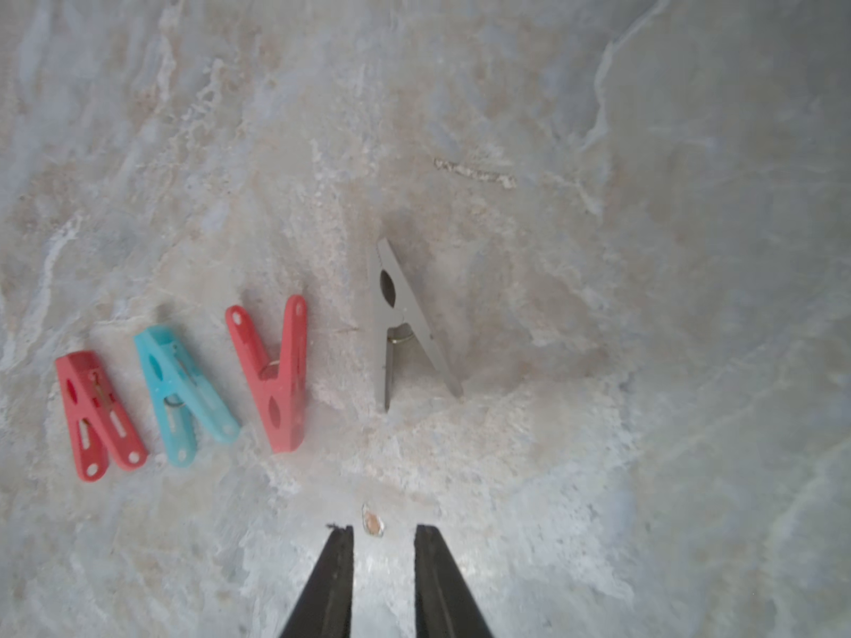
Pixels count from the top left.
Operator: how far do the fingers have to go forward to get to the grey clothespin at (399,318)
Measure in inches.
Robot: 1.9 in
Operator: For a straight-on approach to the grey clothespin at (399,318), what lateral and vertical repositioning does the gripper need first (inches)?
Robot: right by 0.2 in, then up by 1.5 in
